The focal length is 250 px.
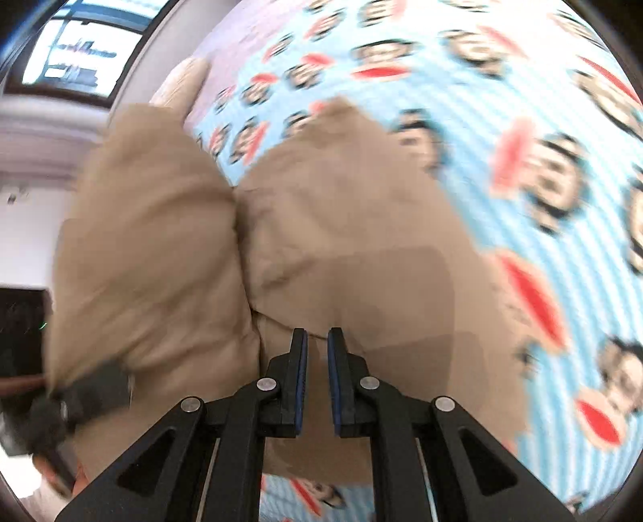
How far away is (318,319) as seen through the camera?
0.147 metres

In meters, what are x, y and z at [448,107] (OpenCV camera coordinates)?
(0.105, -0.131, 0.138)

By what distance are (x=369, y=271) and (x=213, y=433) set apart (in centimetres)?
11.6

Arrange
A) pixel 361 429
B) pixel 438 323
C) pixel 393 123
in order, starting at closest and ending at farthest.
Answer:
pixel 361 429, pixel 438 323, pixel 393 123

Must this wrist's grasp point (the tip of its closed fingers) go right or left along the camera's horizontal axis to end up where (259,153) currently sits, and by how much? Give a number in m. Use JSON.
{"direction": "left", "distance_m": 0.069}

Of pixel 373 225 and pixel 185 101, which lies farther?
pixel 185 101

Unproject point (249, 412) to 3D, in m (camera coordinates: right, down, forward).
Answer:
(-0.019, 0.041, 0.062)

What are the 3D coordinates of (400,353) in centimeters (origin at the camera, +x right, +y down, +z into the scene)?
(4.9, 4.6, 12.9)

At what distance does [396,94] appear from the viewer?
0.166 m

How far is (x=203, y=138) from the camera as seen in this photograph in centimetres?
39.1

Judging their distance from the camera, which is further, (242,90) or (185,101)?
(185,101)

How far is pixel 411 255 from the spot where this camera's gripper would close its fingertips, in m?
0.072

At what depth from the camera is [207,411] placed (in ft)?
0.218

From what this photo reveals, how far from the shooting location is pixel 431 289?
0.417 ft

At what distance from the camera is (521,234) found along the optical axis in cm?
11.2

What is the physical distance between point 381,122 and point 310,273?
144 millimetres

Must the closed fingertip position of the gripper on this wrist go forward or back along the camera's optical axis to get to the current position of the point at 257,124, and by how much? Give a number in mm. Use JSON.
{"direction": "forward", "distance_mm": 155}

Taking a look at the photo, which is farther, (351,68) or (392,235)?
(351,68)

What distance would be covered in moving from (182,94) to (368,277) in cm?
71.1

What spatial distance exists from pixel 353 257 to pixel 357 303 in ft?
0.091

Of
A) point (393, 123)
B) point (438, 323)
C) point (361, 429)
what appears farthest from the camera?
point (393, 123)

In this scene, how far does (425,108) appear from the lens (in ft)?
0.496

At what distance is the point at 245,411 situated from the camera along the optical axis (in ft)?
0.206

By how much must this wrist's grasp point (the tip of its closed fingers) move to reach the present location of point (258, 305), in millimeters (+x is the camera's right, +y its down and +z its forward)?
(-39, -15, 31)

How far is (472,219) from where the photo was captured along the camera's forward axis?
0.135 metres

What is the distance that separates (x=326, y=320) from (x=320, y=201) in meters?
0.079
